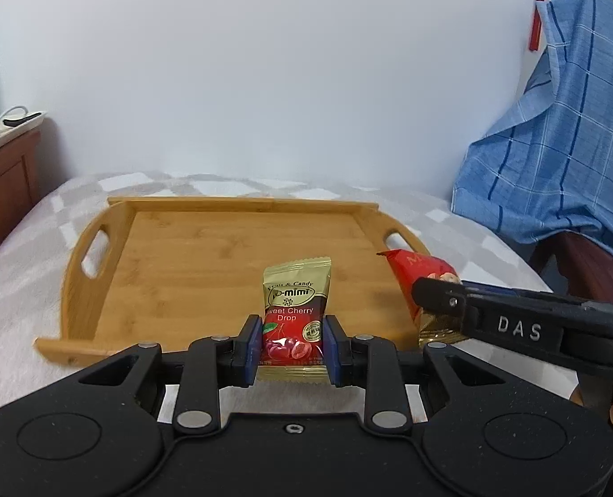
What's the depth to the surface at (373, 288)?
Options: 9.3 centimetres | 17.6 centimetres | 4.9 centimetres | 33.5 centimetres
33.5 centimetres
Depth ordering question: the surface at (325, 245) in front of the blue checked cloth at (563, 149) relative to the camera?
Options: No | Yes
Yes
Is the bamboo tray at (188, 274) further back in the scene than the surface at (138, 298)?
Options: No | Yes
Yes
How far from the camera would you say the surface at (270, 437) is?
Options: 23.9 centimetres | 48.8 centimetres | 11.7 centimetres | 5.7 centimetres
5.7 centimetres
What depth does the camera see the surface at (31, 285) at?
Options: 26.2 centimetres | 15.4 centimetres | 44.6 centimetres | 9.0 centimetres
26.2 centimetres
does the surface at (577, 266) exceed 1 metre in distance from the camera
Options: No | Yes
No
